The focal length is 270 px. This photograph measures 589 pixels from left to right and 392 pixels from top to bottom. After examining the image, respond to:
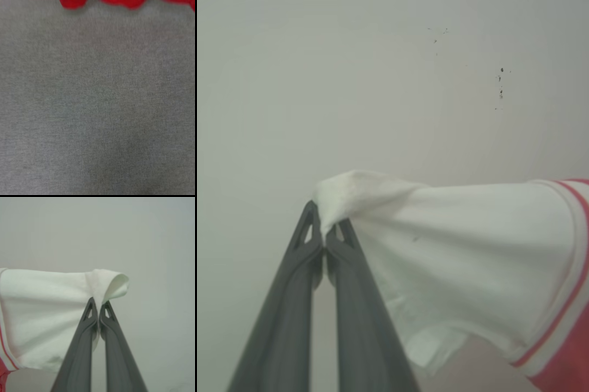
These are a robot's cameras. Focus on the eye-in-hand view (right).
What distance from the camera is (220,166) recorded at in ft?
1.093

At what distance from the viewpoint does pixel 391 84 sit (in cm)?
35.1

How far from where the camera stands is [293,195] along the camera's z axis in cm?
33.3

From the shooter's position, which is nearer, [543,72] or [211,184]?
[211,184]

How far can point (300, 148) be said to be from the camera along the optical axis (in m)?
0.343

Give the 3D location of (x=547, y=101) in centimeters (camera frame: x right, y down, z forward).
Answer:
(20.2, -12.6, 39.2)

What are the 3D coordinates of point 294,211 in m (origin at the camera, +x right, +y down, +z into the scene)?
(-0.127, 0.021, 0.330)

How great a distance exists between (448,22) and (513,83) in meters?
0.129

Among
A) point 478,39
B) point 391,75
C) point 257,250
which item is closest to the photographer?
point 257,250

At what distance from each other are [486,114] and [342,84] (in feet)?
0.628

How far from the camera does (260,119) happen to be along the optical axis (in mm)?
343

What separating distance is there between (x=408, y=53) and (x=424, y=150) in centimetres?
14.6

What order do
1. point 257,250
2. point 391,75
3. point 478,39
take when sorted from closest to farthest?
1. point 257,250
2. point 391,75
3. point 478,39

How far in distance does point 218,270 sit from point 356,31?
1.215 ft

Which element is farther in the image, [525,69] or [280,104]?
[525,69]

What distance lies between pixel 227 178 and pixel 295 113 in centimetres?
13.2

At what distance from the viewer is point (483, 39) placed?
1.359 ft

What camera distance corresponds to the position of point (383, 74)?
353mm

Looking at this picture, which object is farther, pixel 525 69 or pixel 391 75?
pixel 525 69

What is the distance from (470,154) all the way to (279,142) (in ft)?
0.834

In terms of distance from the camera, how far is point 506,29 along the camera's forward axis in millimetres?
435

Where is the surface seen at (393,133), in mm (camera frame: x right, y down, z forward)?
(0, -78, 333)

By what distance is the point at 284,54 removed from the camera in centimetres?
33.8
